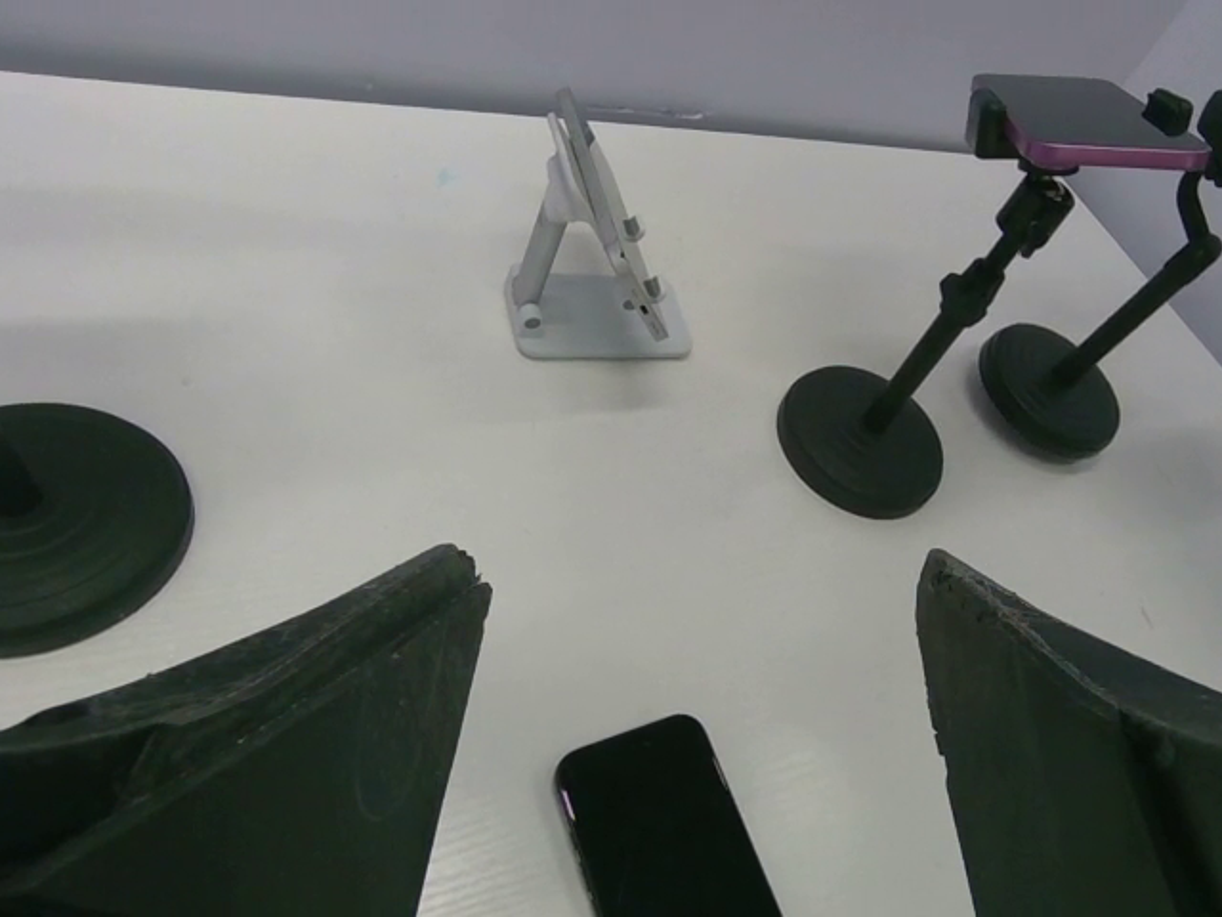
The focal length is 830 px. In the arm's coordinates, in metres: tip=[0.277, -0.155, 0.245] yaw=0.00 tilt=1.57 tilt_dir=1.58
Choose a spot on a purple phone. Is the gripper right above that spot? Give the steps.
Purple phone: at (1072, 125)
Where the gripper would land: (510, 868)
Gap right in the image ≈ 0.151 m
Gap up in the image ≈ 0.241 m
Image right, in the arm's axes = (cos(yaw), sin(yaw)) = (cos(0.00), sin(0.00)) = (1.000, 0.000)
Image up, in the arm's axes = (-sin(yaw), cos(yaw)) = (0.000, 1.000)
Move = gap right × image right + gap up × image up = 0.151 × (1.000, 0.000) + 0.241 × (0.000, 1.000) = (0.151, 0.241) m
New position = tip + move = (0.277, -0.155) + (0.151, 0.241) = (0.428, 0.086) m
Distance to move = √(0.151² + 0.241²) = 0.284 m
Lined up (within 0.02 m)? 0.284 ≥ 0.02, so no
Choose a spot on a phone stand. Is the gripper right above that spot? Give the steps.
Phone stand: at (44, 491)
Where the gripper would land: (510, 868)
Gap right in the image ≈ -0.209 m
Gap up in the image ≈ 0.115 m
Image right, in the arm's axes = (cos(yaw), sin(yaw)) = (cos(0.00), sin(0.00)) = (1.000, 0.000)
Image up, in the arm's axes = (-sin(yaw), cos(yaw)) = (0.000, 1.000)
Move = gap right × image right + gap up × image up = -0.209 × (1.000, 0.000) + 0.115 × (0.000, 1.000) = (-0.209, 0.115) m
New position = tip + move = (0.277, -0.155) + (-0.209, 0.115) = (0.068, -0.040) m
Distance to move = √((-0.209)² + 0.115²) = 0.239 m
Lined up (within 0.02 m)? 0.239 ≥ 0.02, so no
